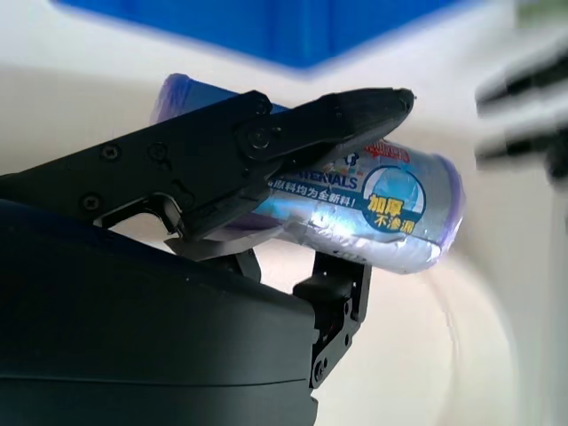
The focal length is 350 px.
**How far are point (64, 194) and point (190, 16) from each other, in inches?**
roughly 7.1 inches

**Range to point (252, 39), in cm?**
roughly 22.9 centimetres

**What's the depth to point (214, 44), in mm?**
roughly 216 millimetres

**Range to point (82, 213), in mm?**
roughly 68 millimetres

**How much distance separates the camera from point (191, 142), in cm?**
roughly 8.0 centimetres

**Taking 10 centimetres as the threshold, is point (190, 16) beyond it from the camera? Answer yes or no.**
yes

